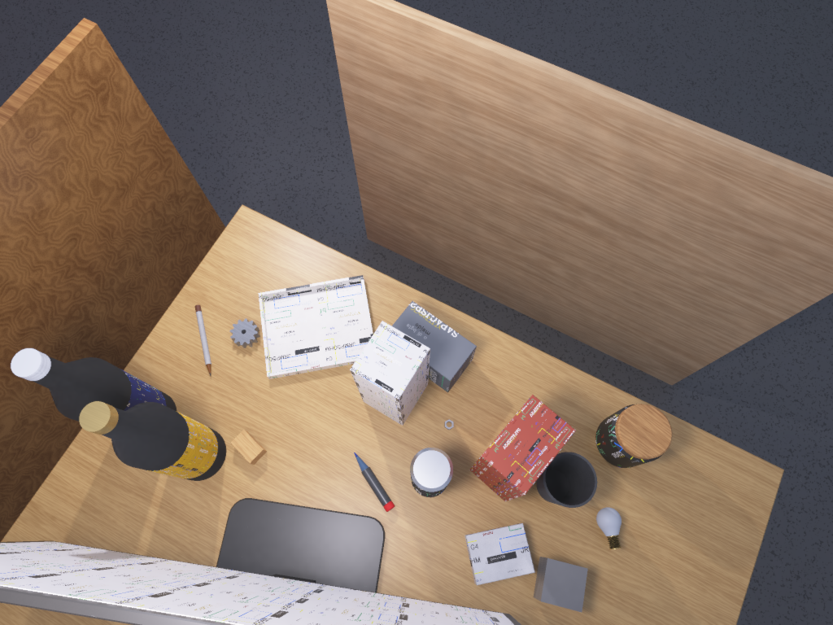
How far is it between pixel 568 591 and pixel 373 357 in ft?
1.27

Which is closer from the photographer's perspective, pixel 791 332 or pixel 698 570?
pixel 698 570

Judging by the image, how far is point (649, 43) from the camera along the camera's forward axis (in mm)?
2035

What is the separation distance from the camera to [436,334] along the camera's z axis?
0.85 m

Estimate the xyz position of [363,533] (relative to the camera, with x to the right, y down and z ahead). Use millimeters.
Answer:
(-73, 303, 820)

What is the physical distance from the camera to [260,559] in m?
0.81

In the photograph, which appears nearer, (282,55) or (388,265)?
(388,265)

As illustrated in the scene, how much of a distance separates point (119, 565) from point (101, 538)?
0.31 m

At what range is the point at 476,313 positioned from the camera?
170.0 centimetres

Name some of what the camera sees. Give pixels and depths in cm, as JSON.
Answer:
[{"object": "marker", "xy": [375, 485], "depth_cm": 83.7}, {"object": "cup", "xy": [568, 481], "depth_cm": 84.7}]

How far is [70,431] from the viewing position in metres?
1.05

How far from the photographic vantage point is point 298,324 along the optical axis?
3.057 ft

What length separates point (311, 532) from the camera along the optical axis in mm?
820

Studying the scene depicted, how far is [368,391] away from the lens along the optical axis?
0.78 m

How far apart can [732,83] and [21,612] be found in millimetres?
2280

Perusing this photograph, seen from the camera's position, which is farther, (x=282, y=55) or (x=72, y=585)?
(x=282, y=55)

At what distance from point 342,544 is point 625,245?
2.508 ft

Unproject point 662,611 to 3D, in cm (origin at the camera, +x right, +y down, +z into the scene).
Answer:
(32.7, 39.8, 79.5)
